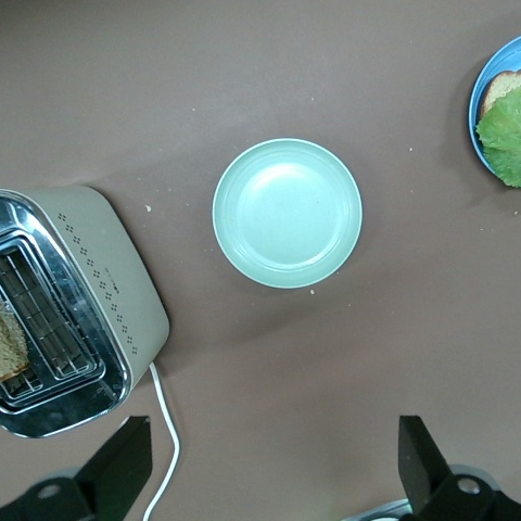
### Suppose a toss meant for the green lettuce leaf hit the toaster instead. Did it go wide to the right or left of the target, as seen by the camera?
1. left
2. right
1.

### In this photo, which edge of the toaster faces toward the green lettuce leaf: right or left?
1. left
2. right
2.

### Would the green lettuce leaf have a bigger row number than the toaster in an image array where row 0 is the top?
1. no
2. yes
1.

